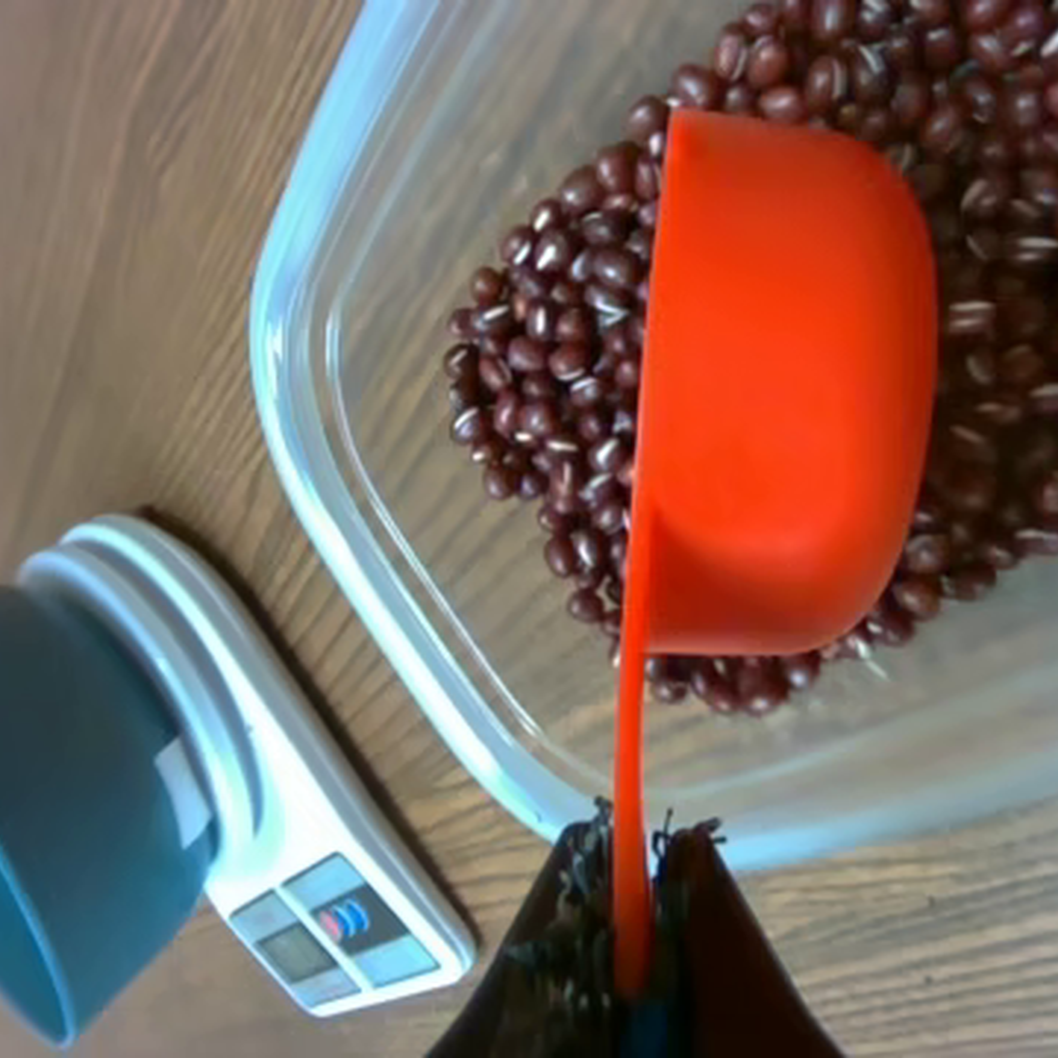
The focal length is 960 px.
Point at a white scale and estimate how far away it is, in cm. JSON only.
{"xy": [324, 894], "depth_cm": 35.4}
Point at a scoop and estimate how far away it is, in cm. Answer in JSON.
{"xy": [789, 368], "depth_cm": 9.5}
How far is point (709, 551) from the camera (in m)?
0.097
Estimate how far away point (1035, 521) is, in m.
0.132
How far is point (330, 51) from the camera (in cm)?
22.6
